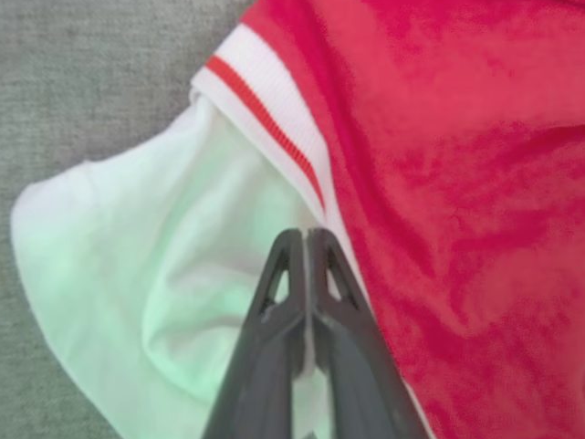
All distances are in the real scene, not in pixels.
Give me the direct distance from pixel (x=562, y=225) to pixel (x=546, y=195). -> 10 mm
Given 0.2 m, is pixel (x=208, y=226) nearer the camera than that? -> yes
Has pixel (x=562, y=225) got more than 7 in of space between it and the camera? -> no
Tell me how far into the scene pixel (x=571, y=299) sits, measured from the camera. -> 129 mm
